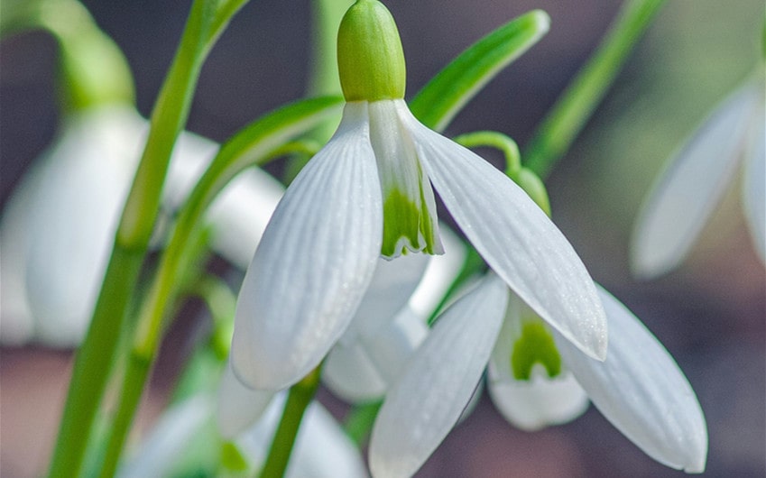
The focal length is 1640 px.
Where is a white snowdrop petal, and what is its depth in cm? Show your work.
Pixel: (312, 262)
Edge pixels: (261, 387), (364, 105)
Span in pixels = √((364 - 261)² + (387 - 105)²) = 300 px
Real span ≈ 2.1 cm
Depth = focal length · real span / span in pixels = 1640 · 2.1 / 300 = 11.5 cm
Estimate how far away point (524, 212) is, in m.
0.120
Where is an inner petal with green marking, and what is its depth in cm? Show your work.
Pixel: (401, 185)
Edge pixels: (383, 100), (416, 252)
Span in pixels = √((416 - 383)² + (252 - 100)²) = 156 px
Real span ≈ 1.2 cm
Depth = focal length · real span / span in pixels = 1640 · 1.2 / 156 = 12.6 cm
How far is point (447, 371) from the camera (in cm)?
12.9
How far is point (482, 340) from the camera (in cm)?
13.1
